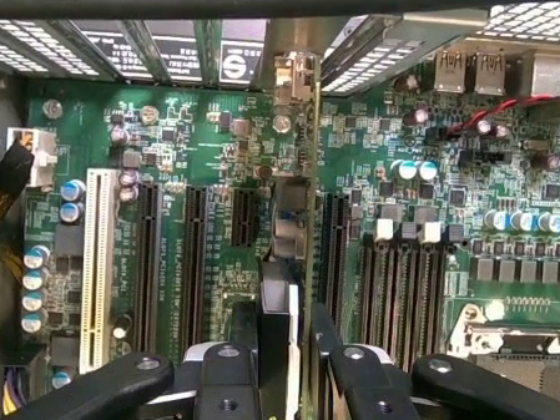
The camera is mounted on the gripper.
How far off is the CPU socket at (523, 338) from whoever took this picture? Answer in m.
0.238 m
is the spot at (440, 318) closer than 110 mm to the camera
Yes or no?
No
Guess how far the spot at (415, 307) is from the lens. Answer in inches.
9.0 in
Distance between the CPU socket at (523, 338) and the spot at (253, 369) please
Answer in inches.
7.0 in
